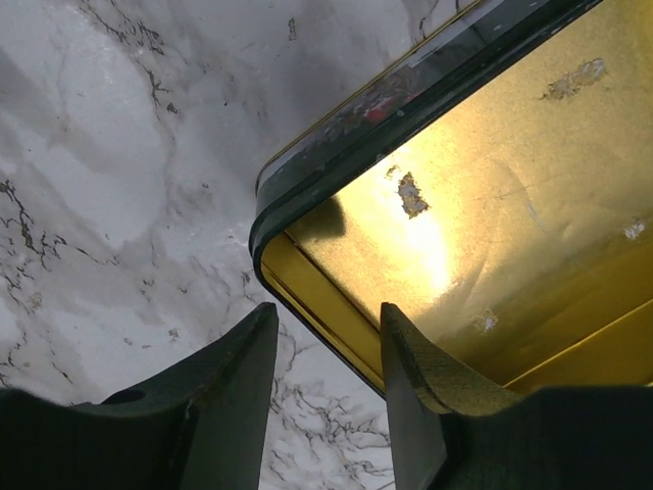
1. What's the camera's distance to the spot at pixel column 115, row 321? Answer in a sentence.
It's roughly 19.1 centimetres from the lens.
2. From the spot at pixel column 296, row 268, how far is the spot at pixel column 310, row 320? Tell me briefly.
Somewhere around 2.8 centimetres.
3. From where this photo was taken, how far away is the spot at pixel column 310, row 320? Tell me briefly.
13.4 centimetres.
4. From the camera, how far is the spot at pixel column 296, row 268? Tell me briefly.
15.7 centimetres or so.
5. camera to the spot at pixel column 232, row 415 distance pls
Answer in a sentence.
I'd say 8.0 centimetres.
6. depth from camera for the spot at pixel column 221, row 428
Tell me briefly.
Close to 7.3 centimetres.
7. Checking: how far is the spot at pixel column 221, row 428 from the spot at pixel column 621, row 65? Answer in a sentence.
I get 17.6 centimetres.
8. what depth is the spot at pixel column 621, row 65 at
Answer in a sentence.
That's 15.4 centimetres.
